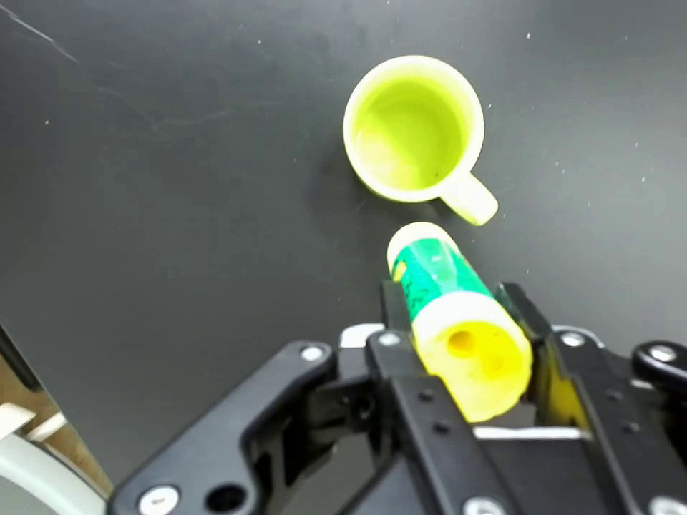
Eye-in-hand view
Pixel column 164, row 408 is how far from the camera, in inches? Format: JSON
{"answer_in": 17.6}

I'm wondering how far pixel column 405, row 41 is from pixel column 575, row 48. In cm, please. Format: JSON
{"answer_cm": 13.1}

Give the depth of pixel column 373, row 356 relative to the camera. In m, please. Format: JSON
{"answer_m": 0.120}

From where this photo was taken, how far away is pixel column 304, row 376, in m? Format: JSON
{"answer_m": 0.111}

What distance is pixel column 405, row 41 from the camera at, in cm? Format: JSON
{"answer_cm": 40.6}

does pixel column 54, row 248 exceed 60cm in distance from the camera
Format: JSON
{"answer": false}

